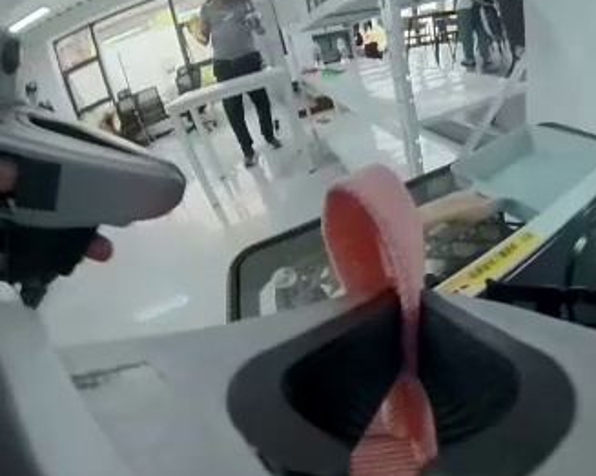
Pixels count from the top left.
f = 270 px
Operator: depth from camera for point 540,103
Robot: Its depth is about 54.1 cm.
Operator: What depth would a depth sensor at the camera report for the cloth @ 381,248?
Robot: Approximately 10.0 cm.
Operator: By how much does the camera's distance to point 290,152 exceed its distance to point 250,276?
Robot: 217.9 cm, approximately.
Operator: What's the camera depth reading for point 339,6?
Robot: Somewhere near 75.1 cm.
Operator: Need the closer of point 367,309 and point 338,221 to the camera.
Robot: It's point 367,309.
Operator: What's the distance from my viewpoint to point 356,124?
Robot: 216.9 cm.
